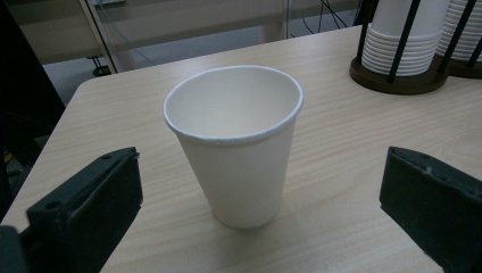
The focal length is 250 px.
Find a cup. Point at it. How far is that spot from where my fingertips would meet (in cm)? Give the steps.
Where the fingertips would meet: at (261, 153), depth ≈ 11.4 cm
Cup: at (237, 154), depth ≈ 11.1 cm
Ahead = object depth - fingertip depth = 11.1 - 11.4 = -0.3 cm
Right of the fingertips ≈ -1.1 cm
Down from the fingertips ≈ 0.0 cm
Total distance = sqrt(ahead^2 + right^2 + down^2) = sqrt((-0.3)^2 + (-1.1)^2 + 0.0^2) = 1.1 cm
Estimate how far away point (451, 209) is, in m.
0.061
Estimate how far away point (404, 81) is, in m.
0.278
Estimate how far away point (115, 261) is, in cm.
15.6
